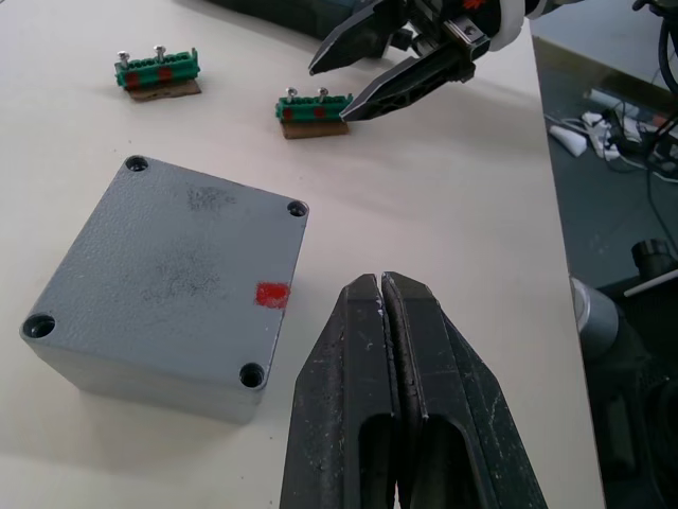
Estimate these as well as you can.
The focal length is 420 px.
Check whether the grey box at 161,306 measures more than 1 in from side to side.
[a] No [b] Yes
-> [b] Yes
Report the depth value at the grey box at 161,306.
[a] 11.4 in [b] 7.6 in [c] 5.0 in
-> [c] 5.0 in
